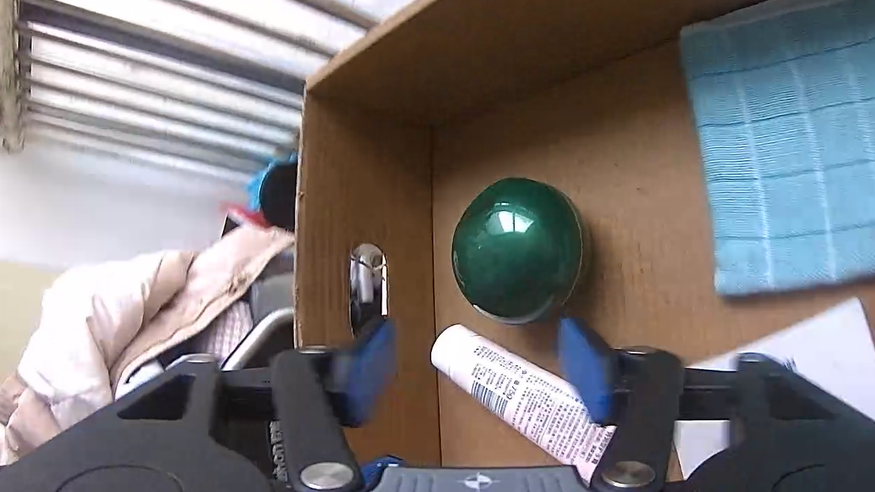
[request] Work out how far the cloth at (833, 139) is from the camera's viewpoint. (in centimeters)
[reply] Roughly 18.1 centimeters.
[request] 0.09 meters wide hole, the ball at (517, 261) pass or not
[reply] Yes.
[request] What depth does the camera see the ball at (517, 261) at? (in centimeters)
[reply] Roughly 23.9 centimeters.
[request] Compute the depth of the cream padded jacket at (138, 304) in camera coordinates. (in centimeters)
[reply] Roughly 52.0 centimeters.
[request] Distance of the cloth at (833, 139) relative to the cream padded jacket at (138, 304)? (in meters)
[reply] Roughly 0.677 meters.
